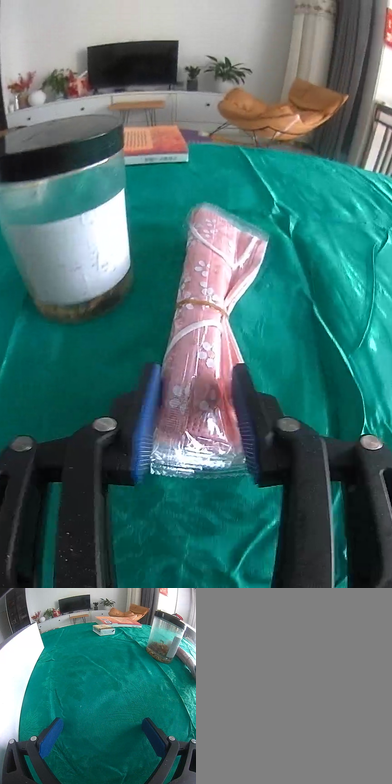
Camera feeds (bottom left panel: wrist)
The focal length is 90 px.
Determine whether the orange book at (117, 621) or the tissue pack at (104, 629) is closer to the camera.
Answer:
the tissue pack
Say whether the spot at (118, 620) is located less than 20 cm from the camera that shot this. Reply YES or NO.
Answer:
NO
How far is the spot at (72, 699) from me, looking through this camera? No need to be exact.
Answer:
13 cm
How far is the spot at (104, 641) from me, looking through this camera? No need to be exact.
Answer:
25 cm
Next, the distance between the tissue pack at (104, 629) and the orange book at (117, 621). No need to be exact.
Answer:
16 cm
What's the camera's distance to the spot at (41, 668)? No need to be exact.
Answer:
18 cm
